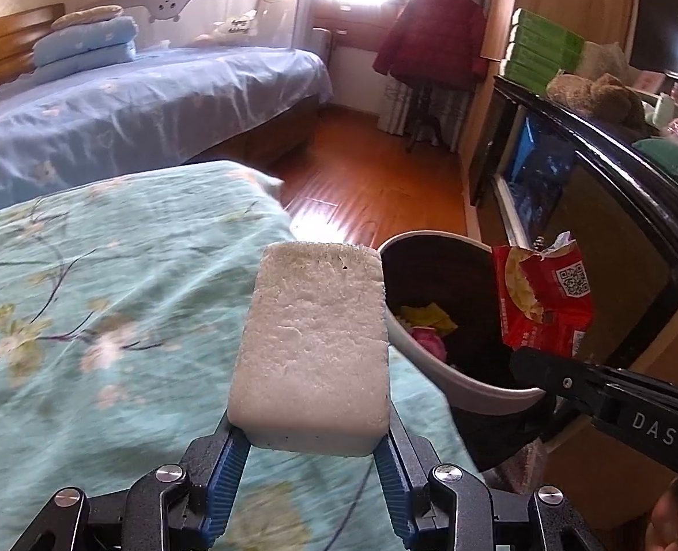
[request] distance from point 533,150 to point 145,325 in millimeters? No need to be exact. Digits only.
[reply] 994
[request] From the camera, how far is point 533,150 in millimeters? No need to be exact. Digits only.
[reply] 834
[request] Taking depth into account, what's the distance between point 309,71 and point 440,122 in millimeters? No need to be exact. Digits only.
[reply] 1150
[request] Depth to point 309,71, please. Report lengths in millimeters. No need to be exact. Digits only.
[reply] 1399
[request] Please report the distance between the lens and point 440,122. Report lengths in millimeters. No need to be exact. Digits only.
[reply] 2206
[request] From where this photo was taken, how far away is point 145,325 in millimeters? No need to be exact. Digits only.
[reply] 186
[request] does point 112,192 exceed 100 mm in distance from the camera
(yes/no)
[reply] Yes
[request] Let me know the depth of point 539,167. Report lengths in millimeters. No need to be exact. Digits only.
[reply] 770
